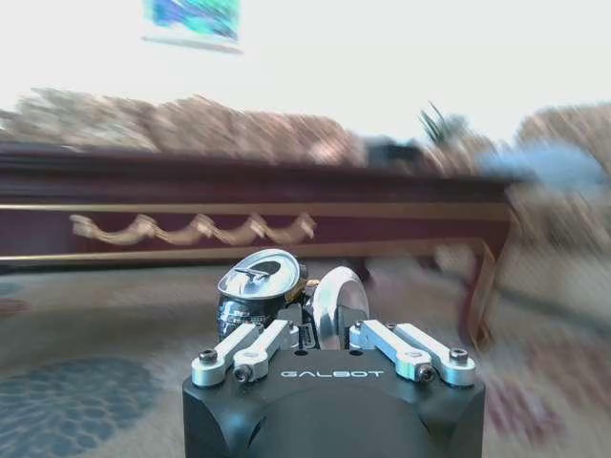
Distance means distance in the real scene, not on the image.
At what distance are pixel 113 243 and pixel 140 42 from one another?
6.777 feet

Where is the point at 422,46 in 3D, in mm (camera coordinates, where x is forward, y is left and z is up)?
(2504, -812, 1256)

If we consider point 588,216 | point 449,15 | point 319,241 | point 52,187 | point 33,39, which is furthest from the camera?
point 449,15

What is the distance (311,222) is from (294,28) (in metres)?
2.162

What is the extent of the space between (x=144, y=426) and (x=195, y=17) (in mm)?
2387

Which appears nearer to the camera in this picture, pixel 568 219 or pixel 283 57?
pixel 568 219

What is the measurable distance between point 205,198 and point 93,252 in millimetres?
228

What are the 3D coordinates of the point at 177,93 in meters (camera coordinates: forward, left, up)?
(2.359, 0.793, 0.877)

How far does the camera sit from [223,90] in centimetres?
245.3

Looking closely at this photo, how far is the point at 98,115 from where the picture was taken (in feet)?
6.528

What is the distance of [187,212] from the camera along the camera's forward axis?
0.721 m

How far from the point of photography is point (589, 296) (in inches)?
49.18

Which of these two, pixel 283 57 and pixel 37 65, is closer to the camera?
pixel 37 65

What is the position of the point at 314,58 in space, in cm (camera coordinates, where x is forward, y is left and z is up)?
(257.4, -8.7, 120.1)

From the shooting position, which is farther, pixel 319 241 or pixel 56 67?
pixel 56 67

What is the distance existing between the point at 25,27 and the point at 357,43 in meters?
2.024

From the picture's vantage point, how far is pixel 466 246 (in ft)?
3.086

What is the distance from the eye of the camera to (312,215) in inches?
31.39

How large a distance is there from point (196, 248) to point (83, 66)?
6.823 ft

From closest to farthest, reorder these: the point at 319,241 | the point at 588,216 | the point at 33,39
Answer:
the point at 319,241
the point at 588,216
the point at 33,39

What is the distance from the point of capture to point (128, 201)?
2.249 feet

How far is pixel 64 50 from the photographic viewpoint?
2.144 m

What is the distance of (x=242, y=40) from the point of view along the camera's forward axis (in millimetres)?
2437
